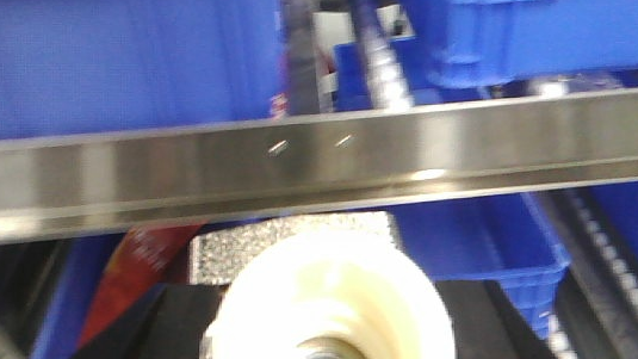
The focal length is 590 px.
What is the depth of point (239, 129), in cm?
47.4
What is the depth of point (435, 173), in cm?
51.6
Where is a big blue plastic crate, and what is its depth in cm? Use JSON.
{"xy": [107, 10], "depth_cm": 43.2}
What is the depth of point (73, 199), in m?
0.499
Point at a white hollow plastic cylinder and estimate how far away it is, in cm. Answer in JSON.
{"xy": [344, 285], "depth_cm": 10.5}
